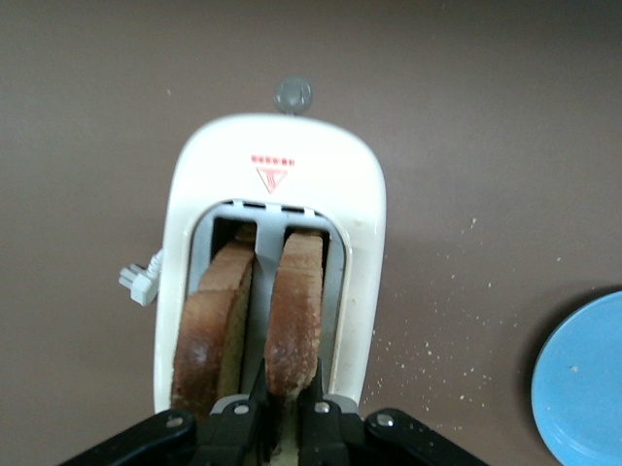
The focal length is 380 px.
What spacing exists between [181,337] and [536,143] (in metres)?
0.351

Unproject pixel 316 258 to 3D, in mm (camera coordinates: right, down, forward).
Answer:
(1, 10, 173)

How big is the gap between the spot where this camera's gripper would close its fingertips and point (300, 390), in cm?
3.6

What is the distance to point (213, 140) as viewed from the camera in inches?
8.19

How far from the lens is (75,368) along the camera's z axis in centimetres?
40.3

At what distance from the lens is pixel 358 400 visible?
0.222 metres

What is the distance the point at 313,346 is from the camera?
0.443 feet

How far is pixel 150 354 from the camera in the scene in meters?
0.396

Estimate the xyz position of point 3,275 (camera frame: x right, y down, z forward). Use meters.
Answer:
(-0.331, 0.040, 0.398)

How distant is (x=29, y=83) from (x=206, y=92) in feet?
0.596

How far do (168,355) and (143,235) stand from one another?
0.196 m

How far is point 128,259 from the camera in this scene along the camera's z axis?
1.267 feet

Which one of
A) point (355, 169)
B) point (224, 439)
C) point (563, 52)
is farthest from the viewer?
point (563, 52)

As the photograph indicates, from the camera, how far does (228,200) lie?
0.215 m

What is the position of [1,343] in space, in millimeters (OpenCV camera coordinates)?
(-340, 115, 406)

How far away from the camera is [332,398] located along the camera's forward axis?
0.139 meters

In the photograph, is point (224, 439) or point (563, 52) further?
point (563, 52)

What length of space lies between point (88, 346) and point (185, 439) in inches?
14.26

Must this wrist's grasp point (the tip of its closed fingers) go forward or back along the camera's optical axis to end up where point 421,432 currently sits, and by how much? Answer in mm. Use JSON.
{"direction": "back", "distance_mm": 61}

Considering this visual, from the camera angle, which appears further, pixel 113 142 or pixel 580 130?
pixel 113 142

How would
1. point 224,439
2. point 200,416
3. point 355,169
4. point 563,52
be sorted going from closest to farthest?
point 224,439 → point 200,416 → point 355,169 → point 563,52

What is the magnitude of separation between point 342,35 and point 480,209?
210 mm

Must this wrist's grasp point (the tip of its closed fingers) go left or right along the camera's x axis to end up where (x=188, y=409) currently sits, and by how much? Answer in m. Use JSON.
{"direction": "left", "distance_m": 0.041}

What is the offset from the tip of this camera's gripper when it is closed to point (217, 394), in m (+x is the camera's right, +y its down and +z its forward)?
(-0.030, 0.003, -0.008)

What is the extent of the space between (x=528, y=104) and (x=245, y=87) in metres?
0.266

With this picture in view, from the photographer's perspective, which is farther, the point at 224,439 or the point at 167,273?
the point at 167,273

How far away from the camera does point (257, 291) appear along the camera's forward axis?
218 millimetres
